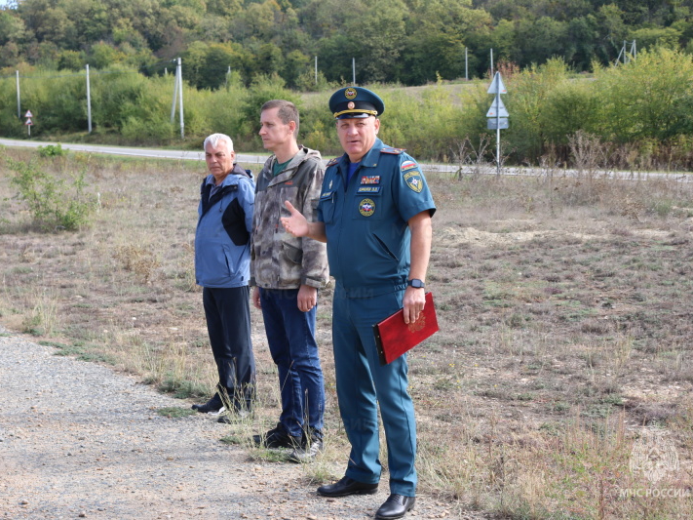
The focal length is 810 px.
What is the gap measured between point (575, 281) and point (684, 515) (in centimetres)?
703

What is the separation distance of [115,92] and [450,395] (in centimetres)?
5449

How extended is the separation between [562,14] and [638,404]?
233 ft

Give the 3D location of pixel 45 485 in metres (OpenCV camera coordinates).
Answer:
(-1.60, 1.20, 4.30)

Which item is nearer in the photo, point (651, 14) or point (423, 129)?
point (423, 129)

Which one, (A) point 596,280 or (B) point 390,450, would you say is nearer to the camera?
(B) point 390,450

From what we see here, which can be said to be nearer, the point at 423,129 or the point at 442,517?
the point at 442,517

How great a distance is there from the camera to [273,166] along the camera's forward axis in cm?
489

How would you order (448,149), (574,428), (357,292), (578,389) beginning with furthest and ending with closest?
(448,149) → (578,389) → (574,428) → (357,292)

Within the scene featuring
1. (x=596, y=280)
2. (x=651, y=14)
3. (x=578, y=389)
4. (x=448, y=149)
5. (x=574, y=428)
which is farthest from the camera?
(x=651, y=14)

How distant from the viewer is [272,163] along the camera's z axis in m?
4.90

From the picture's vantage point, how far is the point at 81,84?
61.0m

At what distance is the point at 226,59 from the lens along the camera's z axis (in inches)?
2968

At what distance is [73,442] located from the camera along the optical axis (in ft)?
16.5

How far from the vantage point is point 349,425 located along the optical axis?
4.13 m

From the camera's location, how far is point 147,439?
5.10 metres

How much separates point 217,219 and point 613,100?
24.3 metres

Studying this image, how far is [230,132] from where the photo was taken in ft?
147

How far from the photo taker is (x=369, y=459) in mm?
4103

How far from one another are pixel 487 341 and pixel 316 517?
4351mm

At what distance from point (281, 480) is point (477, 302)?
221 inches

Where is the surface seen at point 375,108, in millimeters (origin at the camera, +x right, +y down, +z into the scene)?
(144, -745, 3998)

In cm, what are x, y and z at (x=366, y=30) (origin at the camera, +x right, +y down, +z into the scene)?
(194, -2167, 7671)
